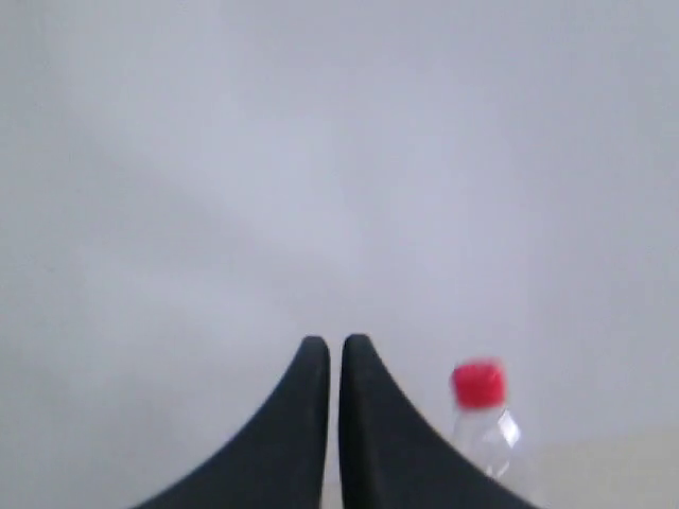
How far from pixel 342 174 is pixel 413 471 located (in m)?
0.59

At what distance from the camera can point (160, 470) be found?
0.71m

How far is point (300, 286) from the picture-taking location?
0.67 metres

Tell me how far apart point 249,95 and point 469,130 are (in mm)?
272

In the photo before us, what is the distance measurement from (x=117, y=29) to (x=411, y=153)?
1.291ft

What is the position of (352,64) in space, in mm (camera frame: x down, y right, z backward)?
(-205, 18, -632)

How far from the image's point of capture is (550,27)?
60.5cm

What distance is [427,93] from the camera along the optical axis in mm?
629

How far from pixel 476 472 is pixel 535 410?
2.207ft

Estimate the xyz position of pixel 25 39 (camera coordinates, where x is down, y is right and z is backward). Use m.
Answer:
(-0.244, -0.393, -0.664)

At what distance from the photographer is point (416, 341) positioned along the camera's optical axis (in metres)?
0.67

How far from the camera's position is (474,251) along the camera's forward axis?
2.133 ft

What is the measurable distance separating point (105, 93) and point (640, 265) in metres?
0.69

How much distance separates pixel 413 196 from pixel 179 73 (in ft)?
1.07

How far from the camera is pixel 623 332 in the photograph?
2.125ft

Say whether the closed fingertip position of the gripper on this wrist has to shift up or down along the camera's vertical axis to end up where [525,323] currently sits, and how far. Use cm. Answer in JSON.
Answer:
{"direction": "down", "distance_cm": 8.1}

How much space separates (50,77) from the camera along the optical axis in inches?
26.29

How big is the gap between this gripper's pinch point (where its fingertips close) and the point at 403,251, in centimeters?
54.4

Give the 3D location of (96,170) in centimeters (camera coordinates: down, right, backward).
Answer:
(-8.2, -31.1, -67.8)

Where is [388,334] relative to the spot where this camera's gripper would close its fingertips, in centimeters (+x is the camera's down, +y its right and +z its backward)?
(9.8, 6.6, -55.1)

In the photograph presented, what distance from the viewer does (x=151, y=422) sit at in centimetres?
71.0

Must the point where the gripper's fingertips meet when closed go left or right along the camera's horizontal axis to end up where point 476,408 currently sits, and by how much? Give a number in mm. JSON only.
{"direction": "right", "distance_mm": 88}
